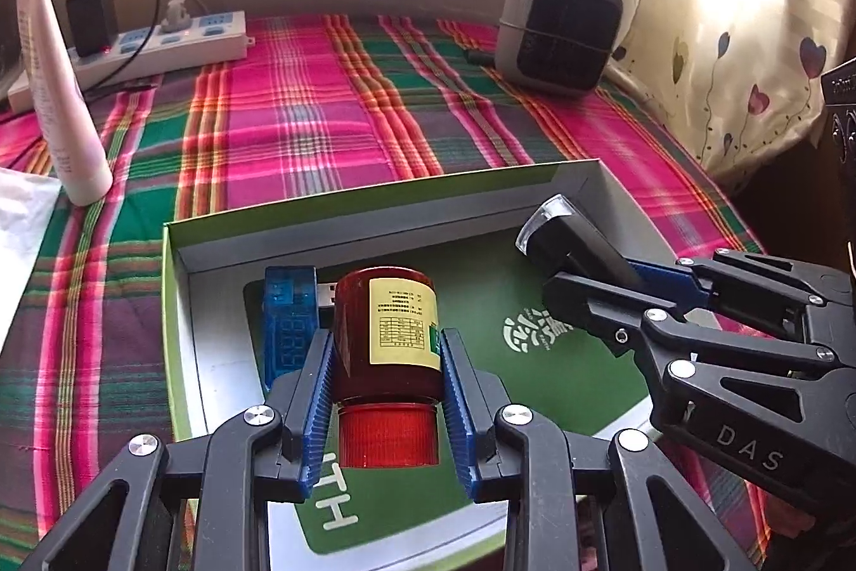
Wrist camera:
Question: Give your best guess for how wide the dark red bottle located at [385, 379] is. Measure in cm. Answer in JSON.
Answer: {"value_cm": 2.9}

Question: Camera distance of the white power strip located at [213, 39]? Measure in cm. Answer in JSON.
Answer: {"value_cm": 28.8}

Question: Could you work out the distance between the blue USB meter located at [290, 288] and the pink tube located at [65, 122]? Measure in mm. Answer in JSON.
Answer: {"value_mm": 148}

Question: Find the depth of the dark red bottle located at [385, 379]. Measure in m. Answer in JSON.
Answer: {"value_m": 0.094}

